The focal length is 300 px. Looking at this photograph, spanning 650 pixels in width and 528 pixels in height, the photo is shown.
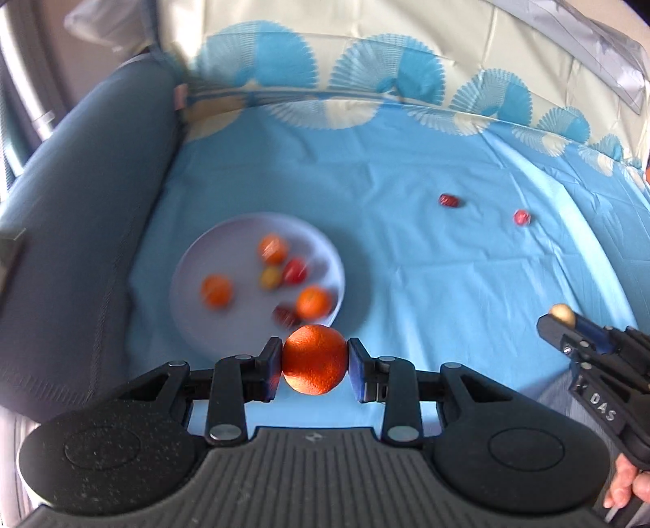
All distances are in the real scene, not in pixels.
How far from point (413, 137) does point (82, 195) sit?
0.582m

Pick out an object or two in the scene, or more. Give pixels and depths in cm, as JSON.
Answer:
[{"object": "wrapped red fruit", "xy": [521, 217], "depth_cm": 43.2}, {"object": "dark red fruit", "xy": [449, 200], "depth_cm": 44.4}, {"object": "round orange tangerine", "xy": [315, 359], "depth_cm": 12.9}, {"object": "pale round plate", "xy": [195, 280], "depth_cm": 34.2}, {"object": "blue cloth", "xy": [427, 260], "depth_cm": 39.8}]

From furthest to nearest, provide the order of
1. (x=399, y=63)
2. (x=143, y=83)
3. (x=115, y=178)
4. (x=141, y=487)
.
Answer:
(x=399, y=63) > (x=143, y=83) > (x=115, y=178) > (x=141, y=487)

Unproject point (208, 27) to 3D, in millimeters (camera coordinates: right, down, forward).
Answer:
(-215, -488, 428)

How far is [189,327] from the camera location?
30.4 cm

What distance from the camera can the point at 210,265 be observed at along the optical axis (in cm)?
36.0

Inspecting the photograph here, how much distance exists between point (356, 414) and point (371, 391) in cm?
21.6

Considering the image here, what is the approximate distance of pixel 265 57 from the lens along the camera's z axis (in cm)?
49.8

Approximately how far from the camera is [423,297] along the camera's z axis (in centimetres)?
36.6

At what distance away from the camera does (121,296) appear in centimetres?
32.0

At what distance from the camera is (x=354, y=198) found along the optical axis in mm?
454

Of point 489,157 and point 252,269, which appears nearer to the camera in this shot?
point 252,269

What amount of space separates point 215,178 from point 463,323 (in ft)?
1.421

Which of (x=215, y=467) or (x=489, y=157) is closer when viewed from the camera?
(x=215, y=467)

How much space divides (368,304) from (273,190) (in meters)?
0.231

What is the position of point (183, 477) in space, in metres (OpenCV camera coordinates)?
(-0.025, 0.039, 0.043)

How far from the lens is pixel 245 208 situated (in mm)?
431

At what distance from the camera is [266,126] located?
0.544m
